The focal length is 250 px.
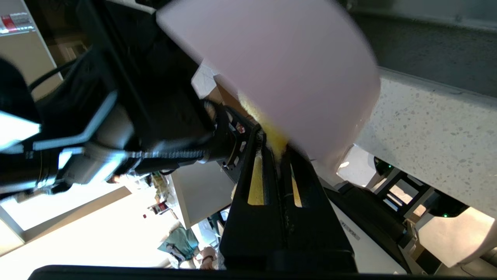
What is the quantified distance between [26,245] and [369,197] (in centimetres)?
388.4

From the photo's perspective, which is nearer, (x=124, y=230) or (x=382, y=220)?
(x=382, y=220)

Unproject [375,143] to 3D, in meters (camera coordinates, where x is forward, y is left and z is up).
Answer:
(0.305, -0.154, -0.003)

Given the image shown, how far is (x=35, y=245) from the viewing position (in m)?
2.947

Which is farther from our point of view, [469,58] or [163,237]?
[163,237]

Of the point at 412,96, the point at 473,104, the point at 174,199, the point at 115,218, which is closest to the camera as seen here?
the point at 473,104

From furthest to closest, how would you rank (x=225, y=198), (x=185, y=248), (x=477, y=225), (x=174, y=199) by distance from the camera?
(x=185, y=248), (x=225, y=198), (x=174, y=199), (x=477, y=225)

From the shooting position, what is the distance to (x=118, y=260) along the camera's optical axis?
3.248m

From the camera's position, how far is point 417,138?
0.863 feet

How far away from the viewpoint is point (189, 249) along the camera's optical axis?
383.2 centimetres

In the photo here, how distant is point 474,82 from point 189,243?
4152mm

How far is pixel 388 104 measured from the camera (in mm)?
274

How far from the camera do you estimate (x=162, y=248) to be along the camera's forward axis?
12.354 feet

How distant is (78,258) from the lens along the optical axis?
303.0 cm

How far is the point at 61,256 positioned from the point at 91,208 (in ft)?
2.052

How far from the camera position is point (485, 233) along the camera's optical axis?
809 mm

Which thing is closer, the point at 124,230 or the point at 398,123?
the point at 398,123

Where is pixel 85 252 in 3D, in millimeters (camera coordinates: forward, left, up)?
(3123, 2080, -1393)

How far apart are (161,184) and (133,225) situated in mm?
2277

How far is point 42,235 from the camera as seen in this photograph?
2988mm

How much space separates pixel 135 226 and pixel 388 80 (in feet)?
12.661

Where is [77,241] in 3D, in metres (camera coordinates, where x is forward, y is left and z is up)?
(3.113, 2.166, -1.267)

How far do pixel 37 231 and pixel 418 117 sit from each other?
13.560 ft
